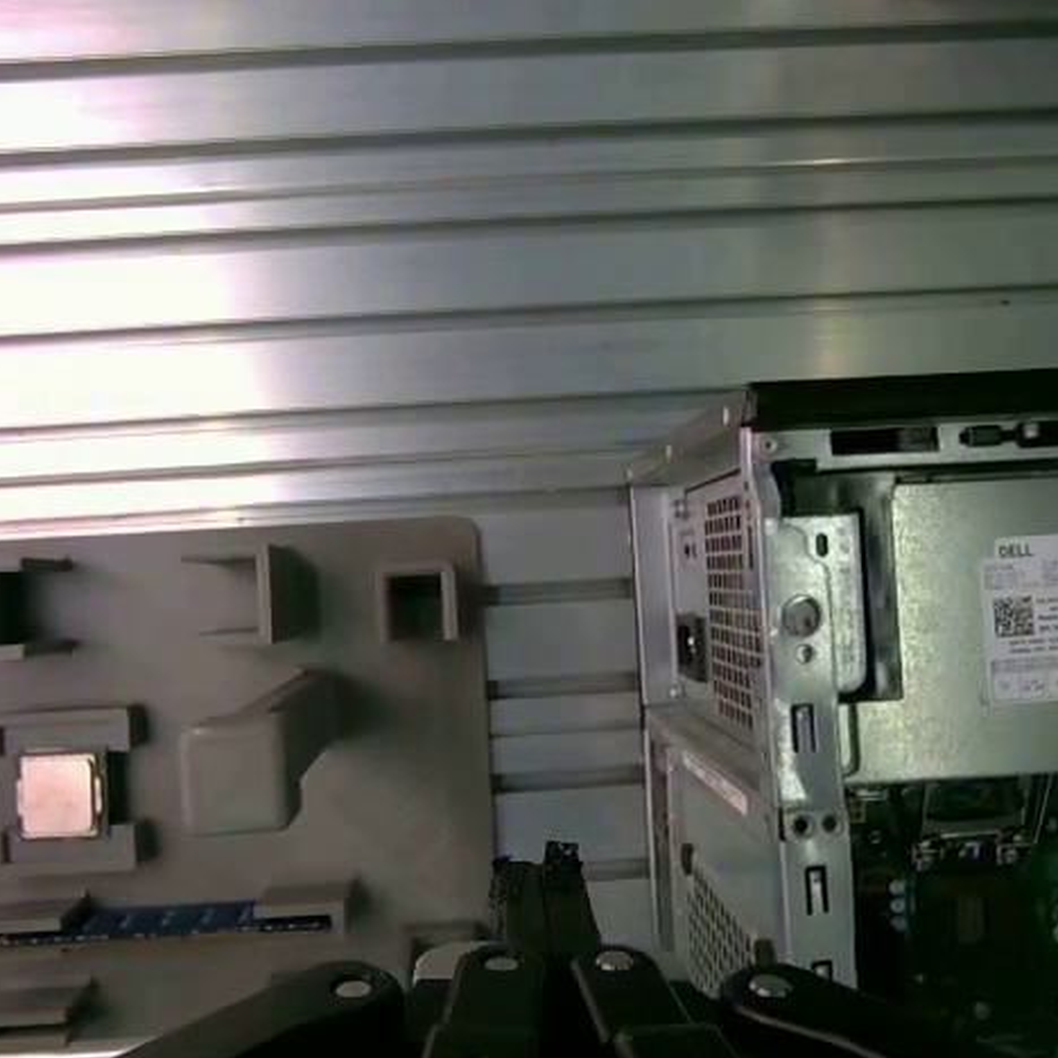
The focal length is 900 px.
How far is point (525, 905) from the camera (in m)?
0.144
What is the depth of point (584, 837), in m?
0.380
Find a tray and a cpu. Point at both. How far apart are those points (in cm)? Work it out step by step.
Tray: pixel (421, 740), depth ≈ 37.5 cm
Cpu: pixel (59, 792), depth ≈ 35.6 cm
Offset across the image ≈ 14.5 cm
Depth offset = 37.5 - 35.6 = 1.9 cm
Total distance = sqrt(offset across the image^2 + depth offset^2) = sqrt(14.5^2 + 1.9^2) = 14.6 cm
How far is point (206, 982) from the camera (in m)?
0.367
